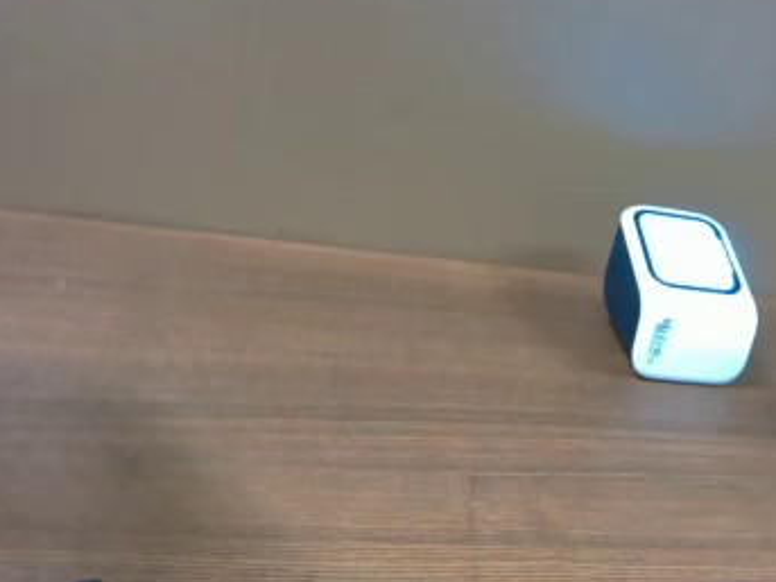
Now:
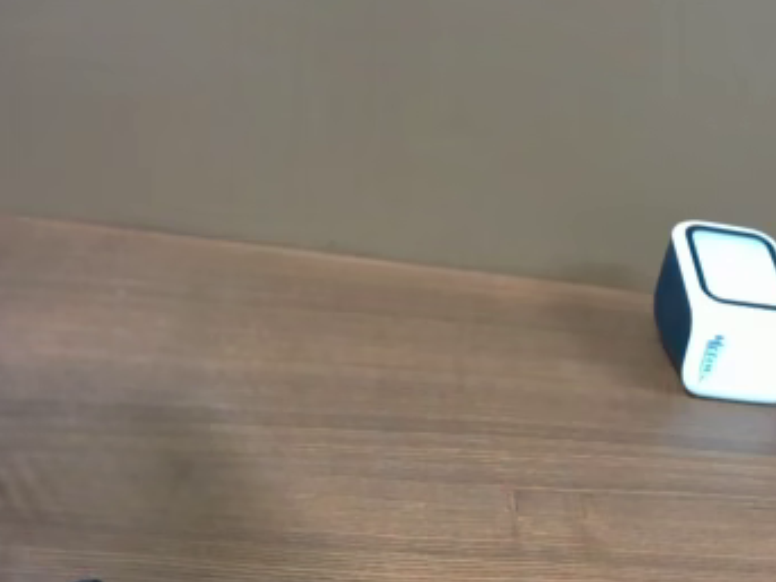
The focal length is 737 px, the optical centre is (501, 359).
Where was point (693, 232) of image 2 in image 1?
[640, 216]
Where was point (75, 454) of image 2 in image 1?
[18, 451]
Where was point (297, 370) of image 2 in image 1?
[247, 360]
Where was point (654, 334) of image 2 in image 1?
[604, 317]
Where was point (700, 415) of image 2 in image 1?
[649, 397]
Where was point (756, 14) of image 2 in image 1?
[700, 1]
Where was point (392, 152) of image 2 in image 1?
[339, 138]
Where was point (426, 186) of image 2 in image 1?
[375, 172]
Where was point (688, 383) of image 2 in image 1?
[638, 366]
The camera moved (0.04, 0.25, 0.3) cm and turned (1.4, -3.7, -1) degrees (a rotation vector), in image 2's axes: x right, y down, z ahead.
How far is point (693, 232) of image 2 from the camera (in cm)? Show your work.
Same point in image 1: (640, 216)
Lens distortion: small
Corrected for the turn = (640, 216) rotated by (-1.4, 3.7, 1) degrees = (692, 236)
Parallax in y = 236 - 232 = 4 px, too small to triangulate
Estimated depth ≈ 54.6 cm
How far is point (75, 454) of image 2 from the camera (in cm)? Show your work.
Same point in image 1: (18, 451)
Lens distortion: small
Corrected for the turn = (18, 451) rotated by (-1.4, 3.7, 1) degrees = (80, 458)
Parallax in x = 80 - 75 = 5 px, too small to triangulate
Estimated depth ≈ 35.9 cm
